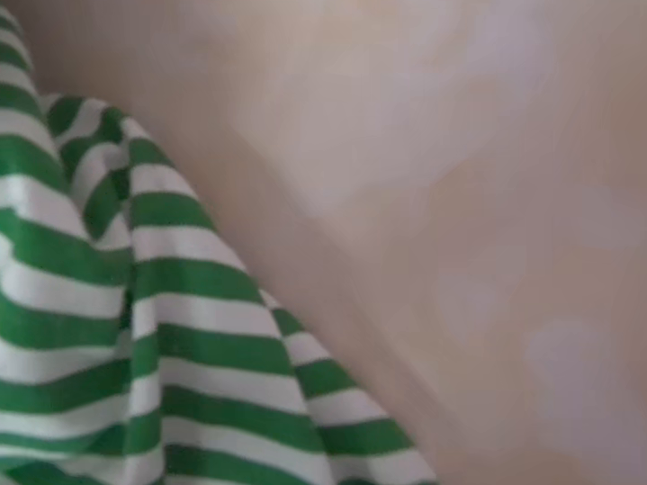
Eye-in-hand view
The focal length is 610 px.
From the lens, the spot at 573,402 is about 3.7 in away.
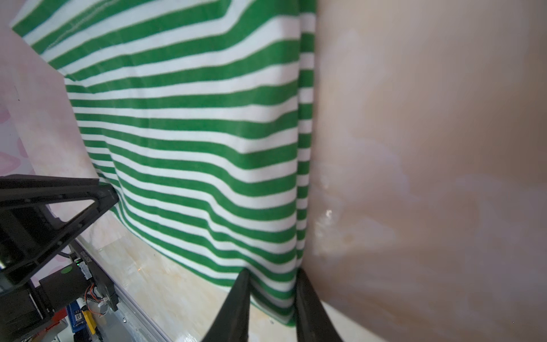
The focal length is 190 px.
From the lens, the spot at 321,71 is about 2.4 in away.
